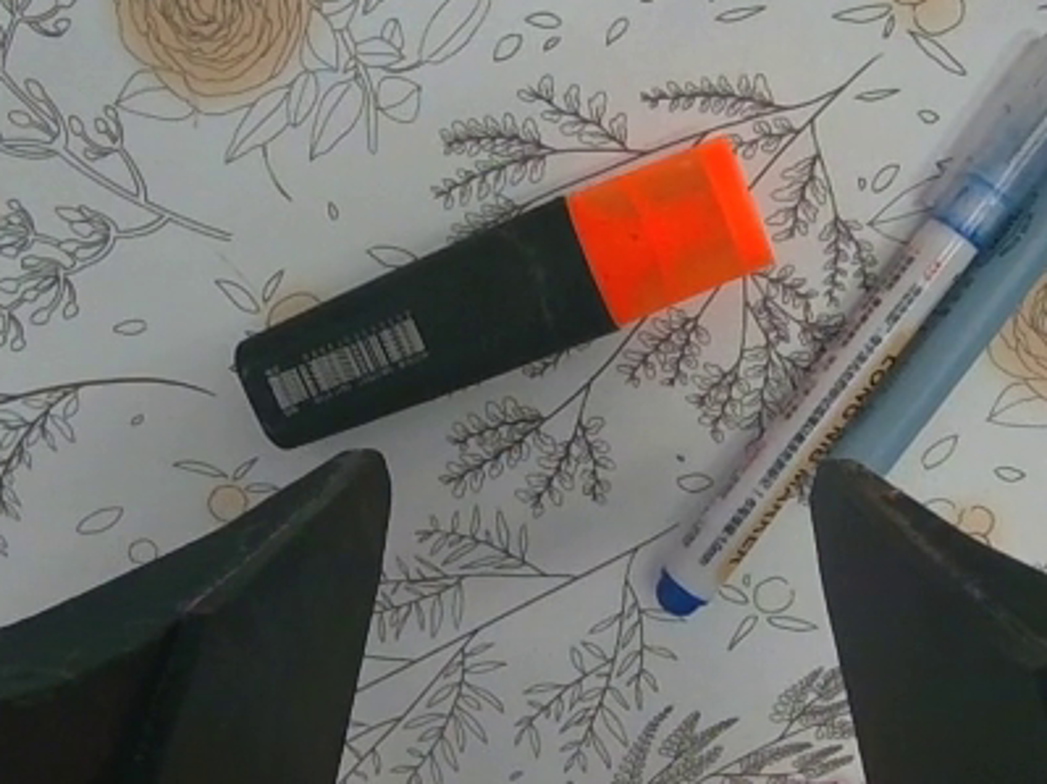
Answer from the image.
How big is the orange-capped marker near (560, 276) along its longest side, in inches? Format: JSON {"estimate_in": 4.1}
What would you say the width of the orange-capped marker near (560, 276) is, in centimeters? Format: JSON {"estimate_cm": 2.6}
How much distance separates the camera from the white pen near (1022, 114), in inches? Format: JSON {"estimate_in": 7.5}
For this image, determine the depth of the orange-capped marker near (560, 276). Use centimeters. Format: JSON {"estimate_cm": 19.1}
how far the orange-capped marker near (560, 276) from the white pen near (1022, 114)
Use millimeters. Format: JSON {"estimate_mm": 91}
